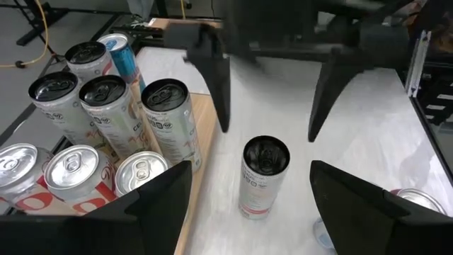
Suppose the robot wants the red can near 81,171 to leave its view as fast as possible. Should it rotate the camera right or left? right
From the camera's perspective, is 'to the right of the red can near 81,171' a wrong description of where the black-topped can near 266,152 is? no
